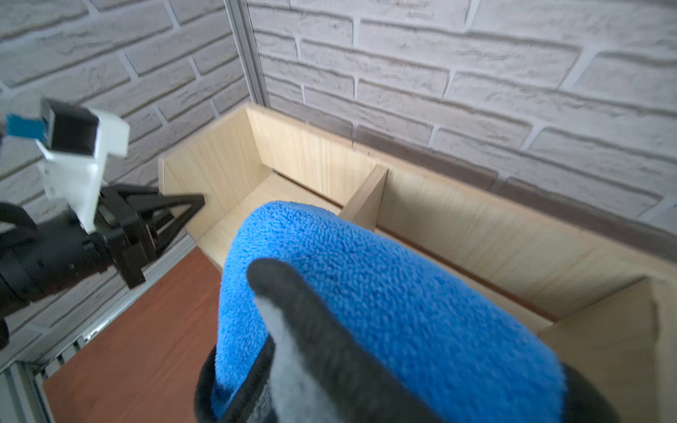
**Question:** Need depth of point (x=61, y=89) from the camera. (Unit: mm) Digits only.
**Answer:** 377

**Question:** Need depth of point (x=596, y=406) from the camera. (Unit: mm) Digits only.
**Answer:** 61

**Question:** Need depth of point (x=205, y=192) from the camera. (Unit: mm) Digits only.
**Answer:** 306

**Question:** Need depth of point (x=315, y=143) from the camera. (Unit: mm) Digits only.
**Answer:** 268

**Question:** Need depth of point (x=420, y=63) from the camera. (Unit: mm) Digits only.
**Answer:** 396

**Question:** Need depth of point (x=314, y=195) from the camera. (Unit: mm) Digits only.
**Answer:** 355

